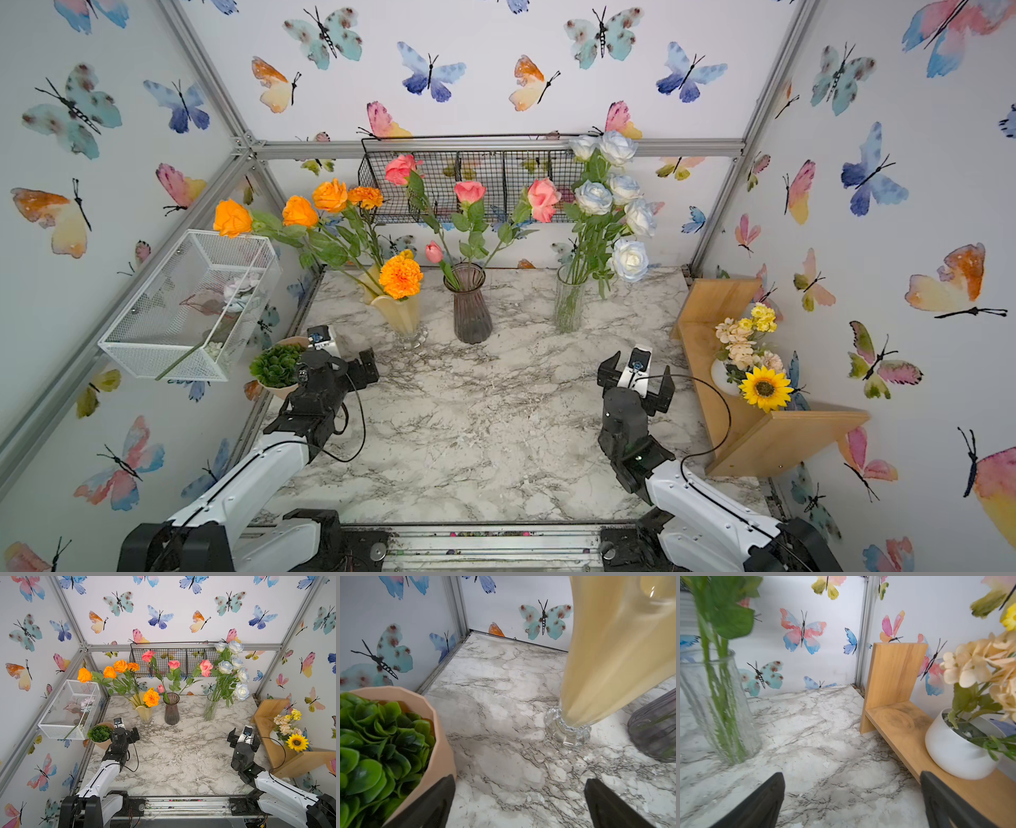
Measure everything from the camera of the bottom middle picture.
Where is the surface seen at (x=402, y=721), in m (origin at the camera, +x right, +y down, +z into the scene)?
(-0.110, 0.020, 0.158)

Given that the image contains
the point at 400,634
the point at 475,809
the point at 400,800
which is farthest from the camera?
the point at 400,634

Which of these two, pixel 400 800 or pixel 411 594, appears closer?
pixel 400 800

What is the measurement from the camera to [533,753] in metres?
0.24

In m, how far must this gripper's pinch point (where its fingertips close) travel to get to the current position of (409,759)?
0.11

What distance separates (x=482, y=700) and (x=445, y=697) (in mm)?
78

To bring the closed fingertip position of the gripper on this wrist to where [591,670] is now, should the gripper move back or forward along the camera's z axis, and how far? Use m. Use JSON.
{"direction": "forward", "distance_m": 0.037}

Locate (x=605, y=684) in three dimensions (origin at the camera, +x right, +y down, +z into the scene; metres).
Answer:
(0.095, -0.016, 0.131)

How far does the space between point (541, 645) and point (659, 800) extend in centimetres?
43.7

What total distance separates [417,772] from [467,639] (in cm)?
39.3

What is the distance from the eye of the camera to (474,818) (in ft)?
0.63

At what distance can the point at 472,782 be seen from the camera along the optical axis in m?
0.22

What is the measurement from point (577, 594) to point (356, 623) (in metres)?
0.34

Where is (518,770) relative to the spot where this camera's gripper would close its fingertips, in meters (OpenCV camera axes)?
(0.010, 0.052, 0.133)

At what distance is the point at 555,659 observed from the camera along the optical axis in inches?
15.85

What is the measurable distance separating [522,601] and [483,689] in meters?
0.26

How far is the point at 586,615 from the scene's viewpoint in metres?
0.11

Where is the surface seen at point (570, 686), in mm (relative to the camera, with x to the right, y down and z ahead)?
(80, -18, 172)

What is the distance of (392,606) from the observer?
299 millimetres

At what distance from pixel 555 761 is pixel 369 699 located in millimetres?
258

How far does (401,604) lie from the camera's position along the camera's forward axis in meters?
0.31

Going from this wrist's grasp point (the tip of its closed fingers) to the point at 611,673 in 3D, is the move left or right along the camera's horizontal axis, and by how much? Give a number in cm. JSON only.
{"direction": "right", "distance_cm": 8.4}

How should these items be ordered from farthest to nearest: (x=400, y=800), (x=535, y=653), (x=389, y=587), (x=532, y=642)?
(x=532, y=642)
(x=535, y=653)
(x=389, y=587)
(x=400, y=800)

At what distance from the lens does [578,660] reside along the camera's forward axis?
14.1 cm

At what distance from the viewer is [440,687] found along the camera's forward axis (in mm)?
327

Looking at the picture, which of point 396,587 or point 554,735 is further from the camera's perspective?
point 396,587

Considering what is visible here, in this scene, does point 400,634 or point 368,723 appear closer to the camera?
point 368,723
